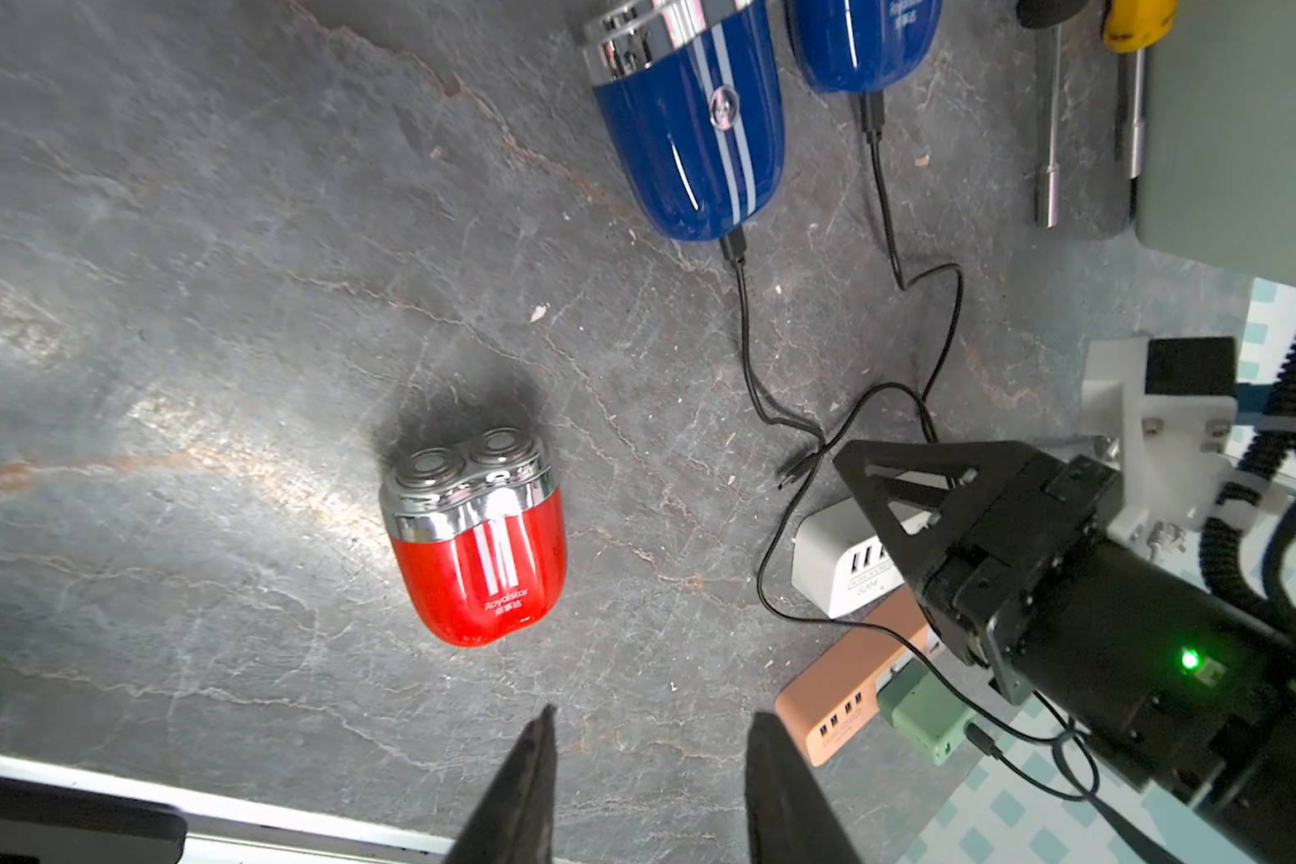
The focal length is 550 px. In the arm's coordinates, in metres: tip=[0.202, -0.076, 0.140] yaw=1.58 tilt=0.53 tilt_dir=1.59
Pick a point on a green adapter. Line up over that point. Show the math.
Green adapter: pixel (926, 712)
Where the gripper would land: (484, 486)
Gap right in the image ≈ 0.249 m
Gap up in the image ≈ -0.220 m
Image right, in the arm's axes = (cos(yaw), sin(yaw)) = (cos(1.58), sin(1.58)) = (-0.009, 1.000)
Image up, in the arm's axes = (-sin(yaw), cos(yaw)) = (-1.000, -0.009)
Move = gap right · image right + gap up · image up = 0.249 · (-0.009, 1.000) + (-0.220) · (-1.000, -0.009) = (0.218, 0.251) m
Goal = tip + move = (0.202, -0.076) + (0.218, 0.251) = (0.420, 0.175) m
Length of the move = √(0.218² + 0.251²) = 0.332 m
Lined up to begin with (within 0.02 m)? 0.332 ≥ 0.02, so no
